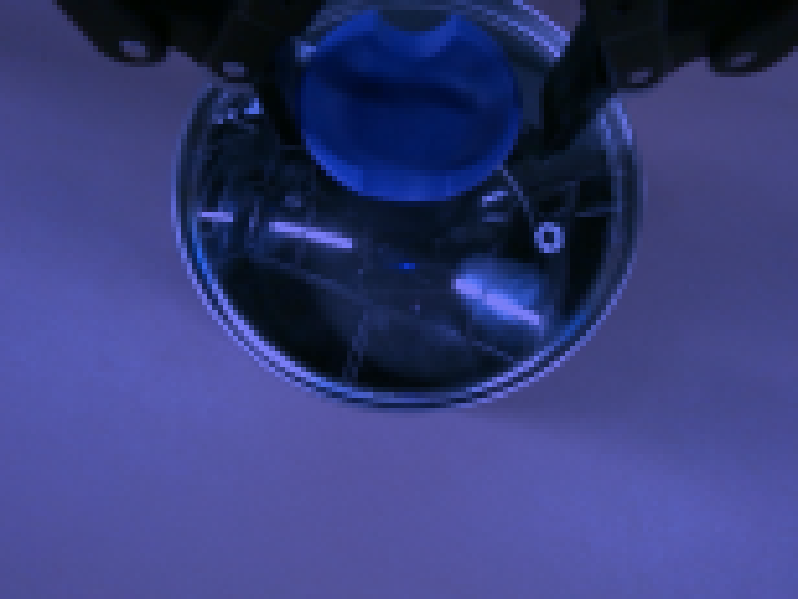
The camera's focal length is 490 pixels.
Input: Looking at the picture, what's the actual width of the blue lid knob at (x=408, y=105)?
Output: 6.1 cm
